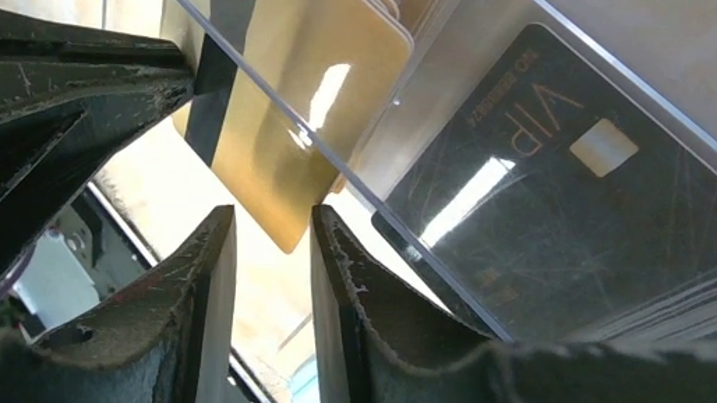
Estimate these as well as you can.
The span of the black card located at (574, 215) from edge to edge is 5 cm.
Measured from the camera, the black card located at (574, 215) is 13 cm away.
